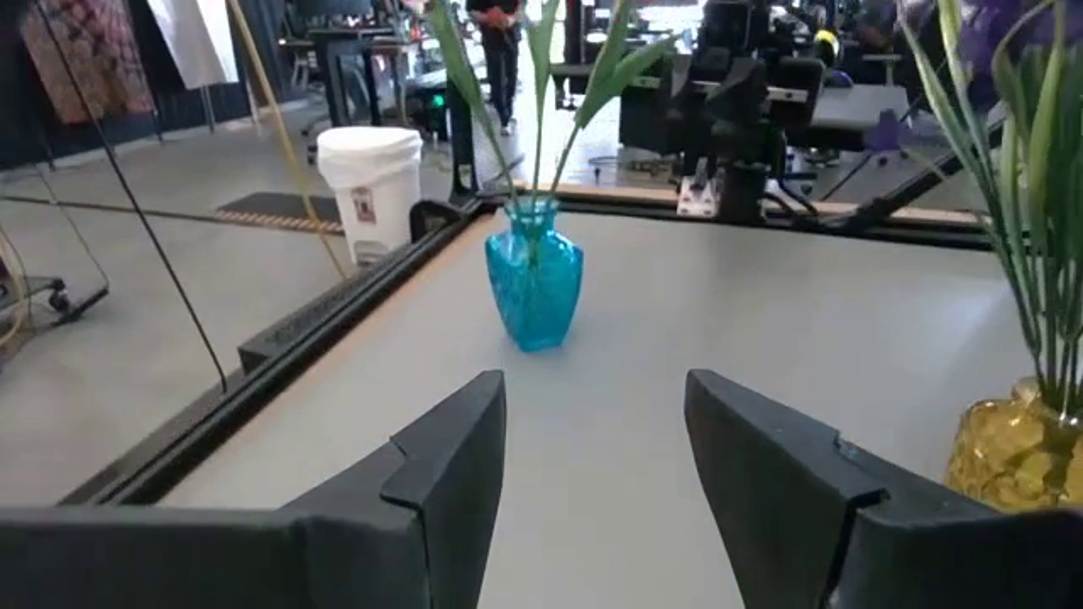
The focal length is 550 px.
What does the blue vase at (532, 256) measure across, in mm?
83 mm
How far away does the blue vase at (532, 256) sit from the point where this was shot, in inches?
17.9 in
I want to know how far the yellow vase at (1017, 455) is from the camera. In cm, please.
27.0 cm
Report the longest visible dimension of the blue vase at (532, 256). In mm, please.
133 mm
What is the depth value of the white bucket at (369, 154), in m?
2.349 m
